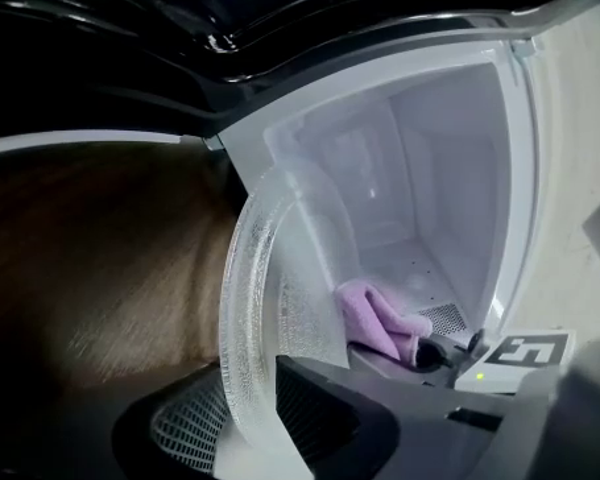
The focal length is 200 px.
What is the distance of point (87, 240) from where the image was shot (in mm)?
47

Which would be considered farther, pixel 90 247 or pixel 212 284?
pixel 212 284

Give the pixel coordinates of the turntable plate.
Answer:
(272, 296)

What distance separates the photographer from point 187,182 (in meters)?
0.114

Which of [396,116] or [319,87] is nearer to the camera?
[319,87]

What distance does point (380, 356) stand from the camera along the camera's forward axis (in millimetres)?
168

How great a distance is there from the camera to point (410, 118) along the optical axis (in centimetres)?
29.7

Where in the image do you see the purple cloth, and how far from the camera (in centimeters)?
(379, 321), 18.1 centimeters

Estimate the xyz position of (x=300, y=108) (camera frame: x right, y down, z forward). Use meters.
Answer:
(0.003, -0.085, 0.121)

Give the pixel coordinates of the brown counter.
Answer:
(3, 301)

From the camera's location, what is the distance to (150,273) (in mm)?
72

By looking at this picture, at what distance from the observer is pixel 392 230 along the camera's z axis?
426mm

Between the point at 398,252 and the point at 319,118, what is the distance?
0.962 feet

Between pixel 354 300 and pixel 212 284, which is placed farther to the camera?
pixel 354 300

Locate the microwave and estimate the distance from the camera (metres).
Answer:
(426, 169), 0.324 metres

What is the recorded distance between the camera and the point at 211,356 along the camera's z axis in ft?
0.306

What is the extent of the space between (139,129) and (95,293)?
0.229ft

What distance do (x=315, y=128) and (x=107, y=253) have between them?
1.220ft

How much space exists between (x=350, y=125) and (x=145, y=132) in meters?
0.359

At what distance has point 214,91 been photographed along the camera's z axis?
70 mm

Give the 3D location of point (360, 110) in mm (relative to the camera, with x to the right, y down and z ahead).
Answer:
(113, -226, 327)
